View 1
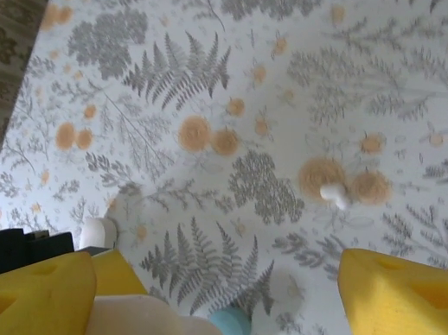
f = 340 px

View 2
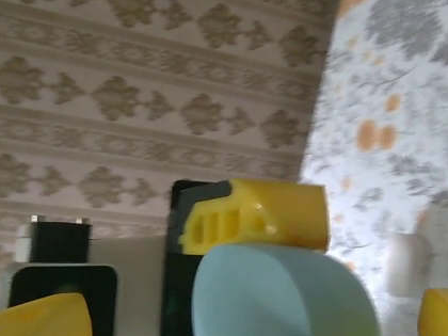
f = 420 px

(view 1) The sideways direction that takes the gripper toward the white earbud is right.
